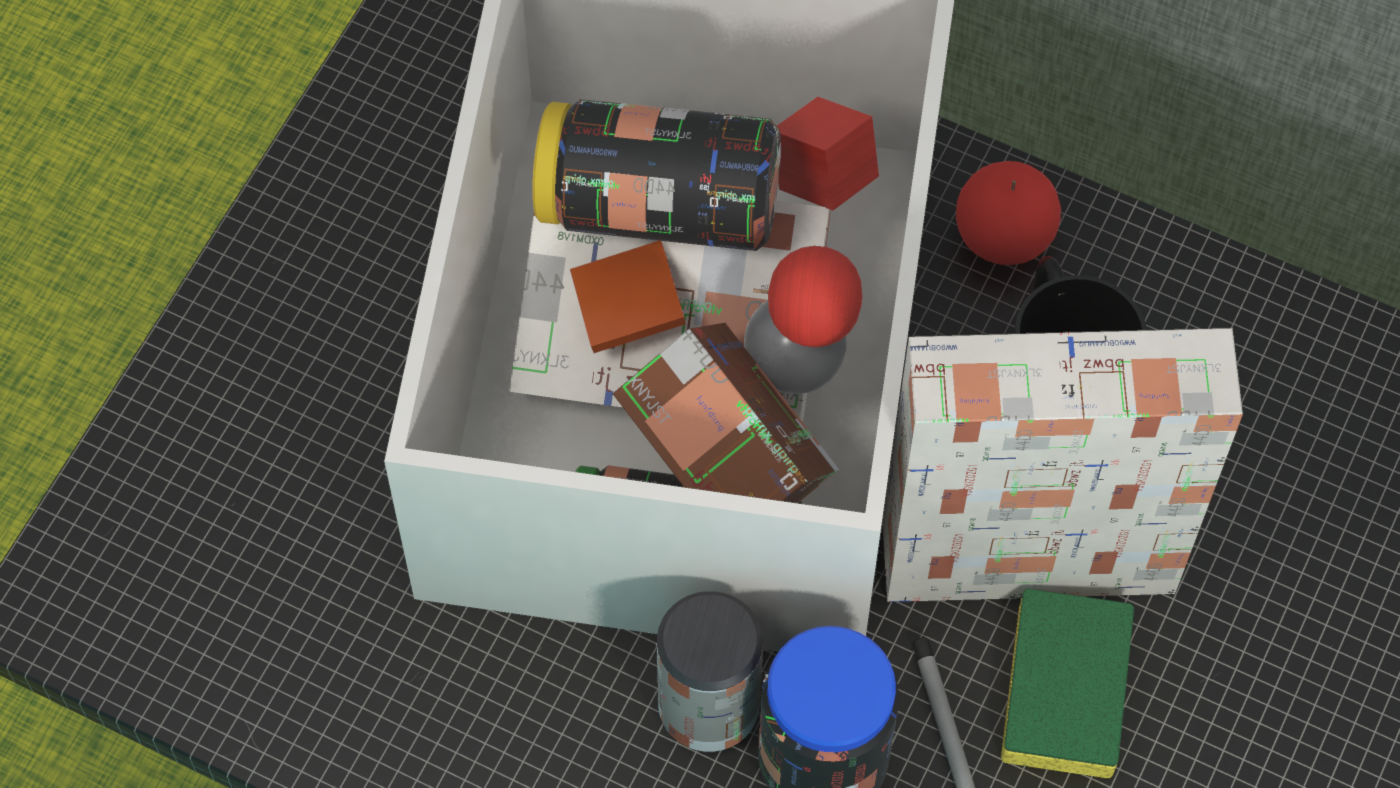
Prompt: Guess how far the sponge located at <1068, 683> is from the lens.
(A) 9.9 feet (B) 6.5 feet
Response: B

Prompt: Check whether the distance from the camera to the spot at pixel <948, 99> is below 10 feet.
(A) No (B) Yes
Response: B

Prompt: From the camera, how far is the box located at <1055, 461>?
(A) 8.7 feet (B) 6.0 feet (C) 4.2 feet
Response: B

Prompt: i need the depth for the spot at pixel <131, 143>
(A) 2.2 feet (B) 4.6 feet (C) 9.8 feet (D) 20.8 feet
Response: C

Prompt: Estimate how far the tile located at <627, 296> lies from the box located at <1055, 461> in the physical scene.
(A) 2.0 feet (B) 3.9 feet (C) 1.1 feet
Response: C

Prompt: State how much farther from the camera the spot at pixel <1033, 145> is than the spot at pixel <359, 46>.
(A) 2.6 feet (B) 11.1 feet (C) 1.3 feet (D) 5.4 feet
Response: C

